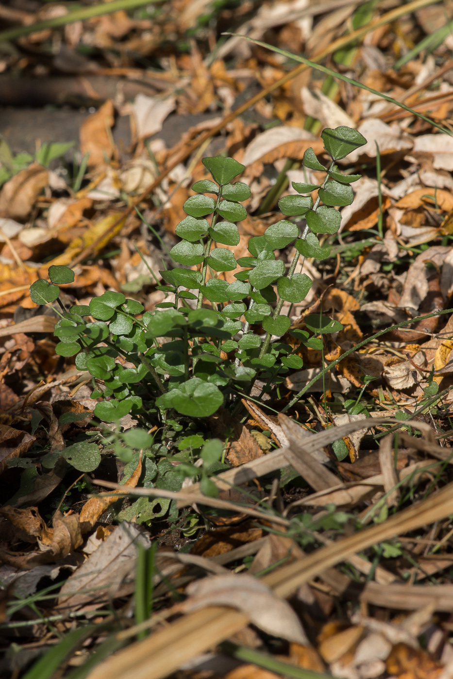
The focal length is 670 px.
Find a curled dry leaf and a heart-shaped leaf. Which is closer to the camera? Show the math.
Curled dry leaf: at (247, 604), depth ≈ 20.4 cm
Heart-shaped leaf: at (341, 141), depth ≈ 24.6 cm
Compare the depths: 20.4 < 24.6
Closer to the camera: curled dry leaf
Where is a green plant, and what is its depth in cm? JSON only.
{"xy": [218, 325], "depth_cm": 25.7}
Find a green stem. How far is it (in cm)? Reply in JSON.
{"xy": [292, 270], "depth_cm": 26.6}
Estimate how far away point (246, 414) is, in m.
0.300
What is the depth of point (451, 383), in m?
0.319
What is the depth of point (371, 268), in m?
0.384
